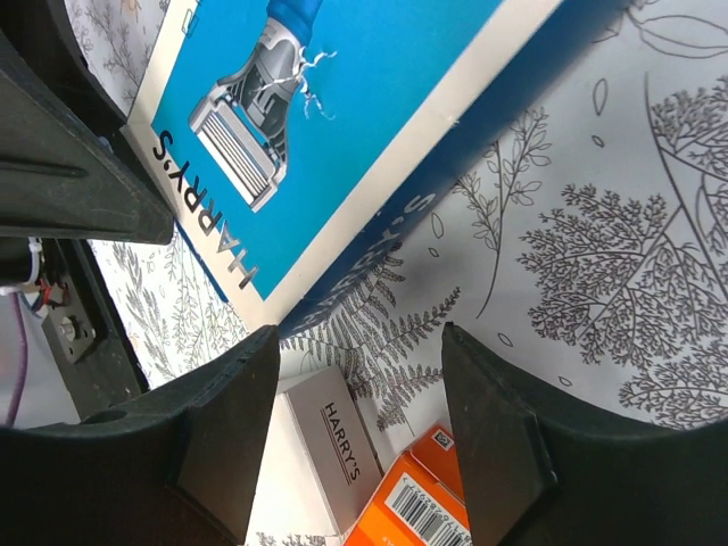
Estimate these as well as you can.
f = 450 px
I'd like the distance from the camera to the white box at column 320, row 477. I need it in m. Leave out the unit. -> 0.161
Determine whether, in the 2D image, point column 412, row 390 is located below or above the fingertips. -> below
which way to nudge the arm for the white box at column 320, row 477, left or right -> left
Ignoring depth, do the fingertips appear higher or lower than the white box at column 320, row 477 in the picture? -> higher
